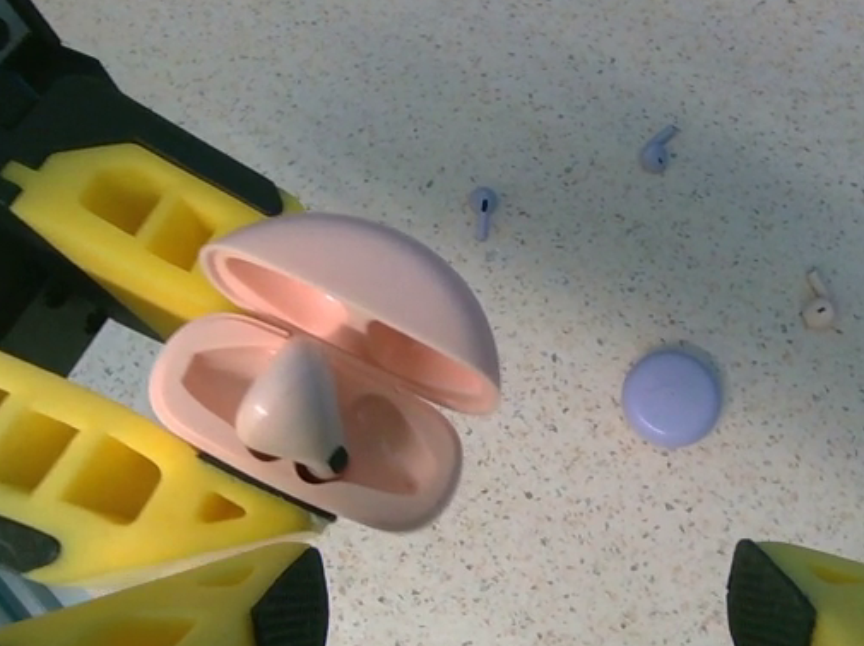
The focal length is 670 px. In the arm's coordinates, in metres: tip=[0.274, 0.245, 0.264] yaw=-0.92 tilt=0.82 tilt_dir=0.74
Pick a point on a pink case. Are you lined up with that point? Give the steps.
Pink case: at (396, 474)
Spot straight below the gripper: (579, 577)
Gap right in the picture ≈ -0.019 m
Gap up in the picture ≈ 0.015 m
Picture right, in the arm's axes = (cos(yaw), sin(yaw)) = (cos(-0.92), sin(-0.92)) = (0.606, -0.796)
Picture up, in the arm's axes = (-sin(yaw), cos(yaw)) = (0.796, 0.606)
Move = gap right * picture right + gap up * picture up = -0.019 * (0.606, -0.796) + 0.015 * (0.796, 0.606) = (0.000, 0.024) m
New position = tip + move = (0.274, 0.245) + (0.000, 0.024) = (0.274, 0.269) m
Length of the move = sqrt(0.000^2 + 0.024^2) = 0.024 m
Lined up (within 0.02 m)? 0.024 >= 0.02, so no
